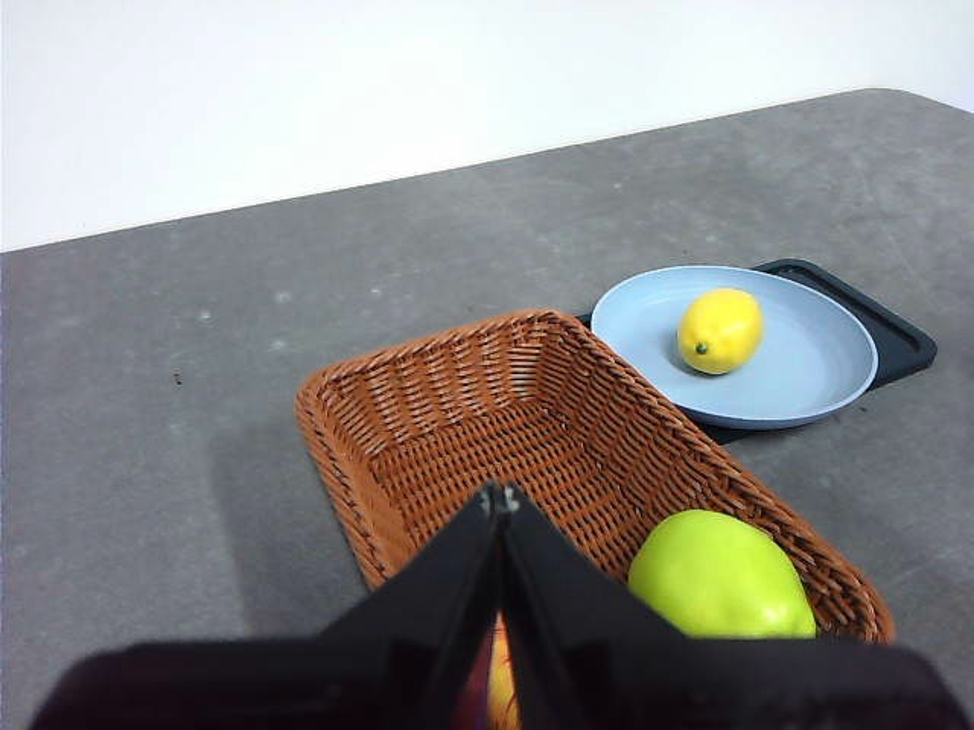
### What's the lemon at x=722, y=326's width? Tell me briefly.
Edge to edge, the lemon at x=722, y=326 spans 5.7 cm.

